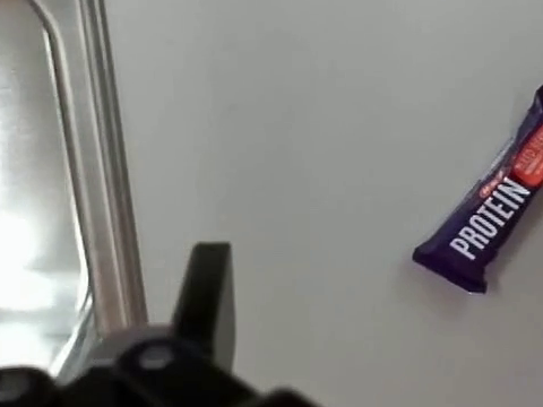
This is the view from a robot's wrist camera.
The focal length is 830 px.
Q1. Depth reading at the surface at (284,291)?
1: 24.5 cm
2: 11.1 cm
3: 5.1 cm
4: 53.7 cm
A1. 4

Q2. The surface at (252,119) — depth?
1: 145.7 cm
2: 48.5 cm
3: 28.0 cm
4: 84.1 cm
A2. 2

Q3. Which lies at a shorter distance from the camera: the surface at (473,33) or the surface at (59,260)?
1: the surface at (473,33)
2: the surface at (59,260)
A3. 1

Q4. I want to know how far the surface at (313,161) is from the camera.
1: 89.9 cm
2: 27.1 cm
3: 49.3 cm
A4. 3

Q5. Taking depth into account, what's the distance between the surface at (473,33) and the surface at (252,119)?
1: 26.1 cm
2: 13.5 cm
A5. 2

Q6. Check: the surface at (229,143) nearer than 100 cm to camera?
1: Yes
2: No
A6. 1

